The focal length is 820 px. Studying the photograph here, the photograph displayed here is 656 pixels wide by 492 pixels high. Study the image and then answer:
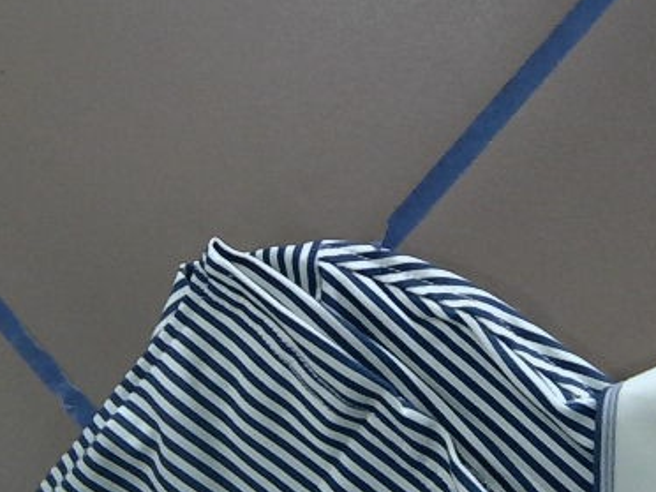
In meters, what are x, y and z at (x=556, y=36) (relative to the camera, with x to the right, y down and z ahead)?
(0.082, -0.076, 0.289)

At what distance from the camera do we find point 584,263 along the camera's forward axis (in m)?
0.274

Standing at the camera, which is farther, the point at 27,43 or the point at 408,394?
the point at 27,43

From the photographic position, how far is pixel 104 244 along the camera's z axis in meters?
0.337

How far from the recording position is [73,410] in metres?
0.330

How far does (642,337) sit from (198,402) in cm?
15.9

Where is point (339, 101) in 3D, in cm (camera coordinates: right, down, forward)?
(0.4, -5.6, 31.3)

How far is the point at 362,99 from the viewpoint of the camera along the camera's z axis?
0.310 meters

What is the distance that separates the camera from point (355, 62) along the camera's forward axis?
31.3 centimetres

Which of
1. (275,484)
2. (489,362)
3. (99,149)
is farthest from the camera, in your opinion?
(99,149)

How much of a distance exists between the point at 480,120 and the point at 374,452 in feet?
0.406

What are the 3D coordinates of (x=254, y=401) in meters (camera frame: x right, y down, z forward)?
(-0.026, 0.056, 0.299)

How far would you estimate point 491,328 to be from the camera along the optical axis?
0.888 ft

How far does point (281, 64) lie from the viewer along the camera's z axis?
1.061 ft

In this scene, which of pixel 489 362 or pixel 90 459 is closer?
pixel 489 362

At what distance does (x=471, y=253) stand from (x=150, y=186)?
0.134 meters

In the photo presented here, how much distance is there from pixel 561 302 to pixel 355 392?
0.252ft

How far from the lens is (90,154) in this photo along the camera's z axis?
0.346 metres

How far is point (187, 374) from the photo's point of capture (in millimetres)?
308

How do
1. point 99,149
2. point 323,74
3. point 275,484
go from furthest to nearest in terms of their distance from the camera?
point 99,149 → point 323,74 → point 275,484

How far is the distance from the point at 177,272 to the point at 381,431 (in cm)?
10.4

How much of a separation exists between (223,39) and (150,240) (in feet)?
0.284

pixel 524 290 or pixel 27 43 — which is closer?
pixel 524 290
